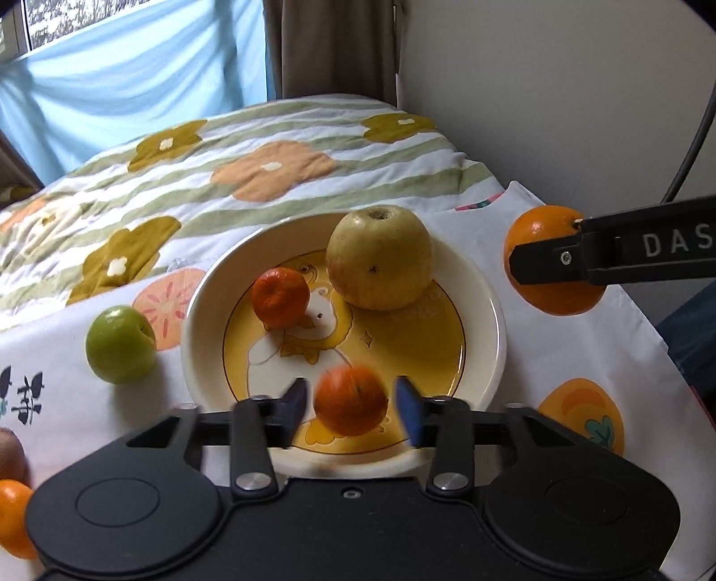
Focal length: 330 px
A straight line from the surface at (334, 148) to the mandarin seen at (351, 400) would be 0.796 meters long.
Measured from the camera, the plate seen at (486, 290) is 0.209 meters away.
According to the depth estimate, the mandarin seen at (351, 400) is 0.131 meters from the camera.
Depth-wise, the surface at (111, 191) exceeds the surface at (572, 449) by 0.673 meters.
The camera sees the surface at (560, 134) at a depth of 0.606 meters.
